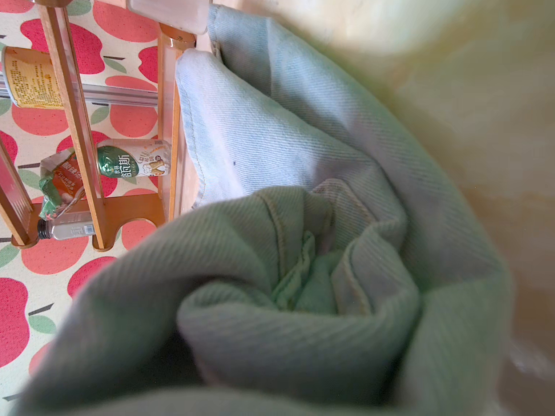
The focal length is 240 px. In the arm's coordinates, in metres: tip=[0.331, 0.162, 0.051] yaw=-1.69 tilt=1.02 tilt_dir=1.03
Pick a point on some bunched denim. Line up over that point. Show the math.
Bunched denim: at (279, 132)
Where the gripper would land: (359, 302)
Offset right in the image: about -0.018 m
Offset up in the image: about 0.073 m
Image right, in the arm's axes = (cos(yaw), sin(yaw)) = (cos(-1.69), sin(-1.69)) = (-0.119, -0.993)
Image up, in the arm's axes = (-sin(yaw), cos(yaw)) = (0.993, -0.119)
Move = offset right * image right + offset up * image up = -0.018 * (-0.119, -0.993) + 0.073 * (0.993, -0.119) = (0.075, 0.009) m
Goal = tip + move = (0.331, 0.162) + (0.075, 0.009) = (0.406, 0.171) m
Length of the move = sqrt(0.075^2 + 0.009^2) = 0.076 m
Lined up before moving (within 0.02 m)? 0.076 >= 0.02, so no
